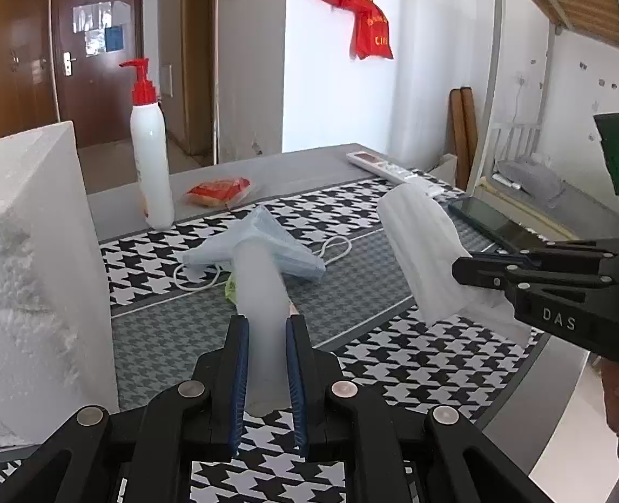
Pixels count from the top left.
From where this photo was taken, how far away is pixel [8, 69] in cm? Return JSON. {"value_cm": 96.0}
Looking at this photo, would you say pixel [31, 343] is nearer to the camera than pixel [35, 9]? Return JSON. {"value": true}
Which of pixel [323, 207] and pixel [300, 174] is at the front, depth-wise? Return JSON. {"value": "pixel [323, 207]"}
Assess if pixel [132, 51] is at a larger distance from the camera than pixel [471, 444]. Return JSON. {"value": true}
